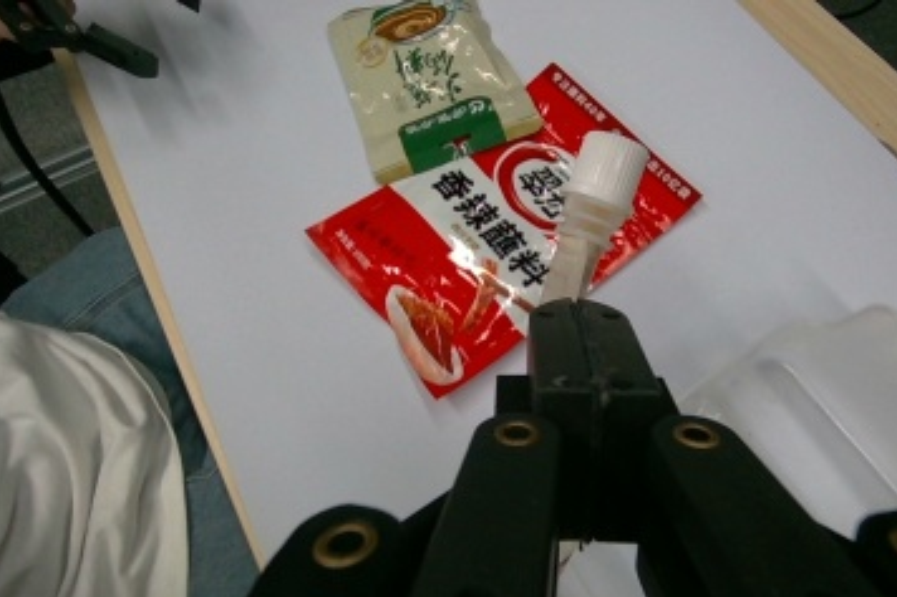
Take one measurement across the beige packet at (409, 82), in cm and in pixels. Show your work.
Physical span: about 12.4 cm
Edge pixels: (351, 102), (499, 52)
Span in pixels = sqrt((499 - 351)^2 + (102 - 52)^2) = 156 px
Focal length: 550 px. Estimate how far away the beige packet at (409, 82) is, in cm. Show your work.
Distance = focal length * physical span / span in pixels = 550 * 12.4 / 156 = 43.7 cm
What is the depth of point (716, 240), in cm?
37.8
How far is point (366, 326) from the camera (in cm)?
36.1
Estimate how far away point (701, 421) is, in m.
0.07
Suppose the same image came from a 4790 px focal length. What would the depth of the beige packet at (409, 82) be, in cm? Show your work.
Distance = focal length * physical span / span in pixels = 4790 * 12.4 / 156 = 380.7 cm
